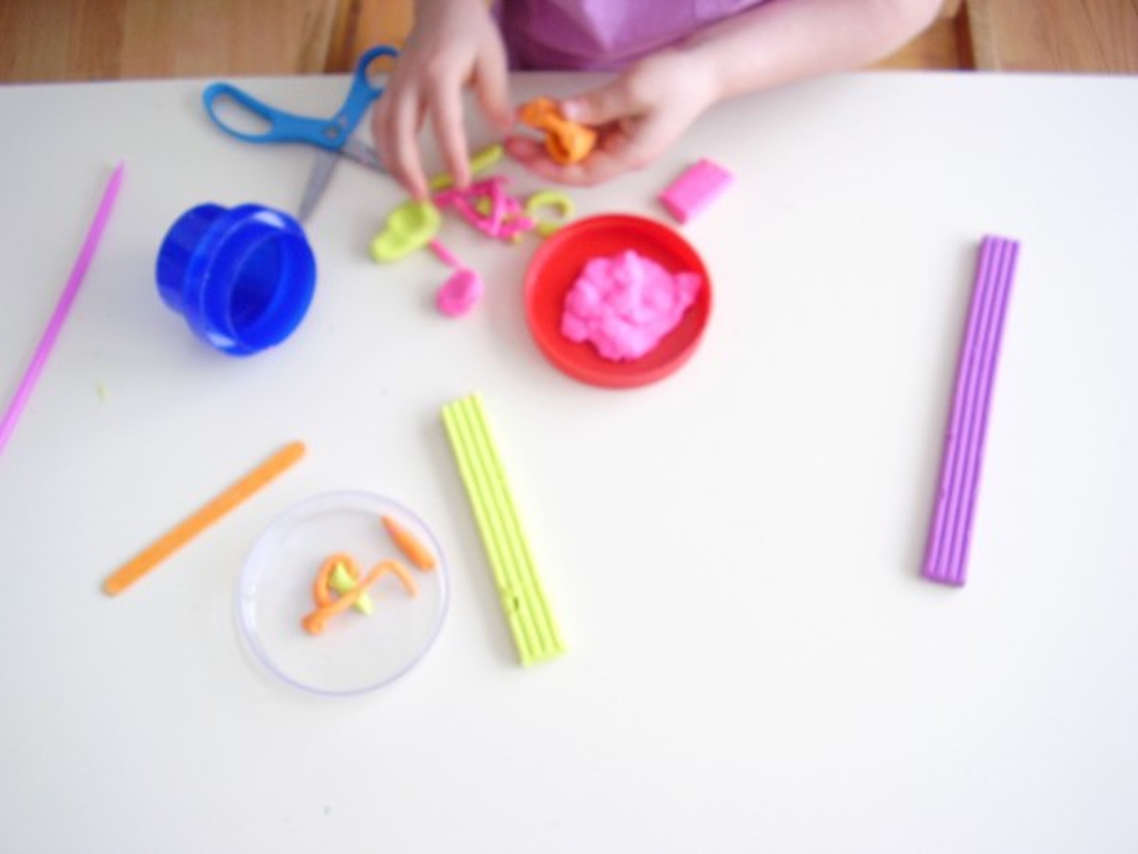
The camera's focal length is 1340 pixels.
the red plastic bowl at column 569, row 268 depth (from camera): 55.8 centimeters
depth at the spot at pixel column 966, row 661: 50.1 centimeters
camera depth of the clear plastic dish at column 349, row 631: 50.9 centimeters
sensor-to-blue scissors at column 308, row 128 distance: 57.4 centimeters
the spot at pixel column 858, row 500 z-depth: 52.1 centimeters
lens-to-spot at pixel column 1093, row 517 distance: 51.8 centimeters
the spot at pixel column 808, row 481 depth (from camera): 52.3 centimeters
